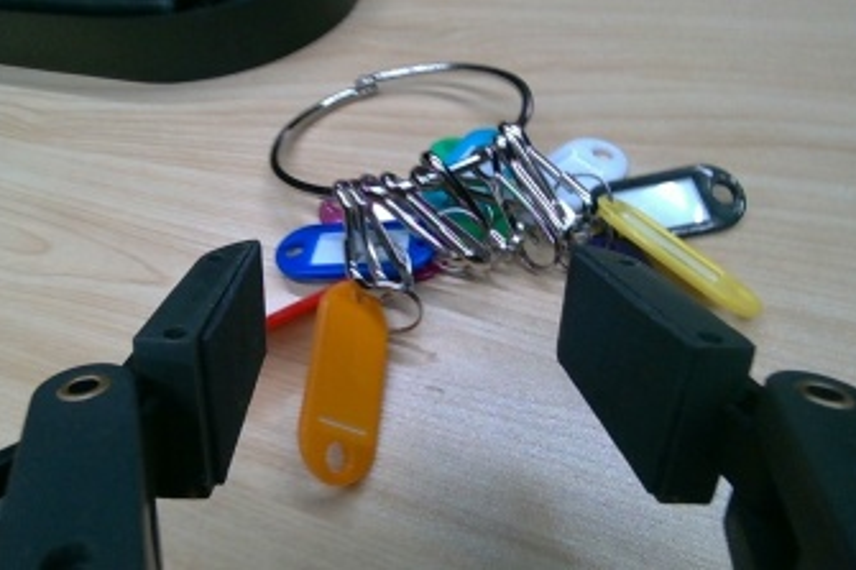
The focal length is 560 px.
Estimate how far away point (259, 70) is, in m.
0.243
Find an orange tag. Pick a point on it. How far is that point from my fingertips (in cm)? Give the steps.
Where the fingertips would meet: pixel (410, 295), depth ~ 11.2 cm
Orange tag: pixel (346, 371), depth ~ 12.8 cm
Ahead = object depth - fingertip depth = 12.8 - 11.2 = 1.6 cm
Right of the fingertips ~ -1.4 cm
Down from the fingertips ~ 1.9 cm
Distance = sqrt(ahead**2 + right**2 + down**2) = sqrt(1.6**2 + (-1.4)**2 + 1.9**2) = 2.9 cm
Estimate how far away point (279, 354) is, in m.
0.150
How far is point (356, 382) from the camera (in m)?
0.129
